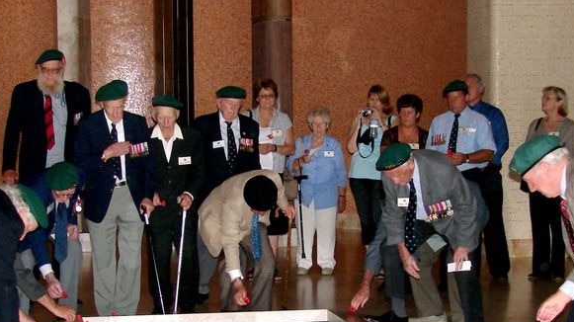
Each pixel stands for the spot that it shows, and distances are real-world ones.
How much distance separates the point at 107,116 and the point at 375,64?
591cm

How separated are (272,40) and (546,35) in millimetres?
3234

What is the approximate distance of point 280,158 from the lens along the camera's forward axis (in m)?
9.11

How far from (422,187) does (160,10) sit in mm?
6099

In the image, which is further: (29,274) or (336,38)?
(336,38)

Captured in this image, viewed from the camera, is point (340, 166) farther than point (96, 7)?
No

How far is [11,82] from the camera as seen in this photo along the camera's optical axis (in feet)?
36.6

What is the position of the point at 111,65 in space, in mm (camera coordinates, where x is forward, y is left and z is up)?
(11749, 2204, 1195)

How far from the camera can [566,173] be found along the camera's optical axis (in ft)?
13.3

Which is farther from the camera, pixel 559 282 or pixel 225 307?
pixel 559 282

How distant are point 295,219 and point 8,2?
4.33 metres

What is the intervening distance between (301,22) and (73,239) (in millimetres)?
6117

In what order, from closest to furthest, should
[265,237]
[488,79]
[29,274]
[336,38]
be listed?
[29,274], [265,237], [488,79], [336,38]

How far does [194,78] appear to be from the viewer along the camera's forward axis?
11.9 m

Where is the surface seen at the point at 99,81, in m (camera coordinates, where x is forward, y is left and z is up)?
(11.75, 2.35, 1.00)

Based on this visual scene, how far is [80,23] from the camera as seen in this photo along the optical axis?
11172 mm

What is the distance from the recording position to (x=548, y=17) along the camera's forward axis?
1041cm

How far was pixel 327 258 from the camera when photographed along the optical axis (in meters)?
9.37

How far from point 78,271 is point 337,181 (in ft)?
10.2

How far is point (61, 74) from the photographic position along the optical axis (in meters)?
7.93

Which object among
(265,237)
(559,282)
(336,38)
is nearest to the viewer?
(265,237)

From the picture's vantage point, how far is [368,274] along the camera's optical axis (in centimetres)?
683

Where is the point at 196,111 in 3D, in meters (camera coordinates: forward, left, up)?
(11.90, 1.16, 0.64)
